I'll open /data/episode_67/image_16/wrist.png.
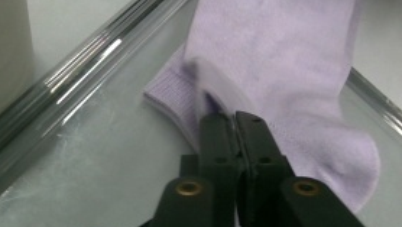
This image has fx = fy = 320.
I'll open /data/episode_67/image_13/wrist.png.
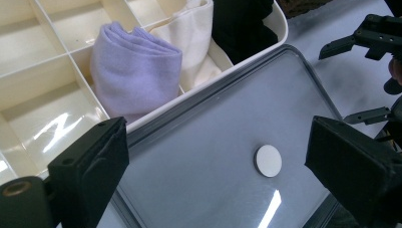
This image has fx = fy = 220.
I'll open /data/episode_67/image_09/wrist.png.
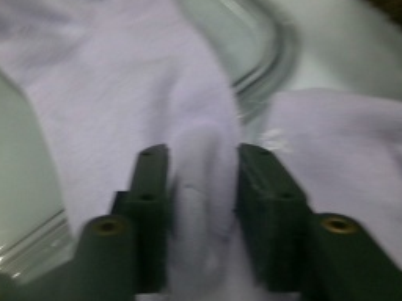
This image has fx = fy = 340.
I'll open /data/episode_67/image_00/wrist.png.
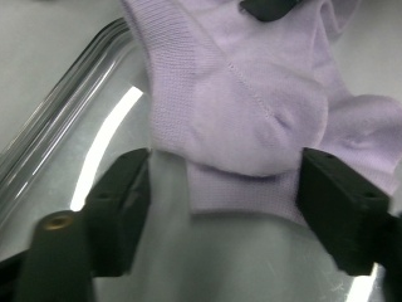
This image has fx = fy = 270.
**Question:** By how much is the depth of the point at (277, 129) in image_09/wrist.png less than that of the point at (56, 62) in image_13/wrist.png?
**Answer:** 1.1 inches.

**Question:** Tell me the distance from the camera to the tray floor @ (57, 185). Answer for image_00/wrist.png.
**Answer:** About 4.2 inches.

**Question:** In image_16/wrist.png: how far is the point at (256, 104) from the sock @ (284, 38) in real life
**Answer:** About 1.8 inches.

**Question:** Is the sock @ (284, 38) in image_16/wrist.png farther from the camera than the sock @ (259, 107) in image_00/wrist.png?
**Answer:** Yes.

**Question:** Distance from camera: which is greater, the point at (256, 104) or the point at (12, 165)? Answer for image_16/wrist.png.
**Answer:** The point at (256, 104).

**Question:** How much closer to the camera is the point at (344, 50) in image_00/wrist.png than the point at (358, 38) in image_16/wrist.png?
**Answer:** 1.7 inches.

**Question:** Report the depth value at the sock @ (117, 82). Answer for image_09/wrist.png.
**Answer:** About 5.4 inches.

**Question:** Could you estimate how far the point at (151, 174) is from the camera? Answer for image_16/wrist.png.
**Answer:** About 5.0 inches.

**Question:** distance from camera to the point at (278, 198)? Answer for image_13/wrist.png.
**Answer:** About 9.6 inches.

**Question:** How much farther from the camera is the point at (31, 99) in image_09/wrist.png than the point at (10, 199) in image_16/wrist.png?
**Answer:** 1.6 inches.

